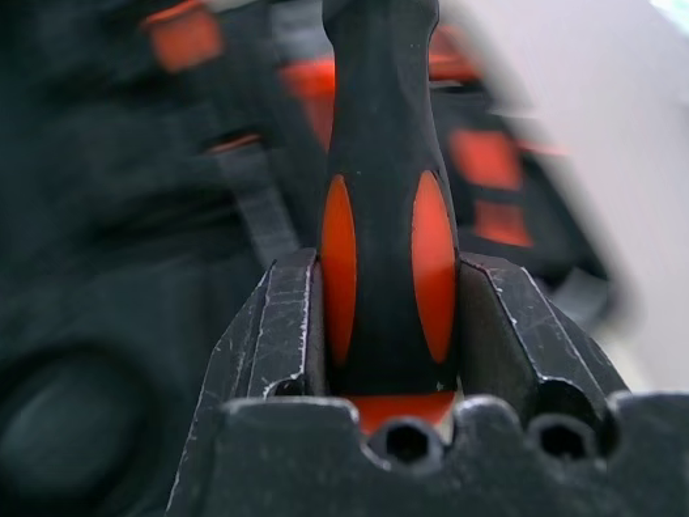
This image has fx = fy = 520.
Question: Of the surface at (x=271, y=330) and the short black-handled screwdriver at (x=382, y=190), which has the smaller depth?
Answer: the surface at (x=271, y=330)

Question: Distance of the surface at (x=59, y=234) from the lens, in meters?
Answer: 0.189 m

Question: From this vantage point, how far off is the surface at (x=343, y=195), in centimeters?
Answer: 9.3 cm

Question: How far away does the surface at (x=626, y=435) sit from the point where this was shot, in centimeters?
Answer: 5.8 cm

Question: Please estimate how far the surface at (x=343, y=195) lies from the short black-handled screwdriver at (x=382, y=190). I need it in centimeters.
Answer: 0.7 cm

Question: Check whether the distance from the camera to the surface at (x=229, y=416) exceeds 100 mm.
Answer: no

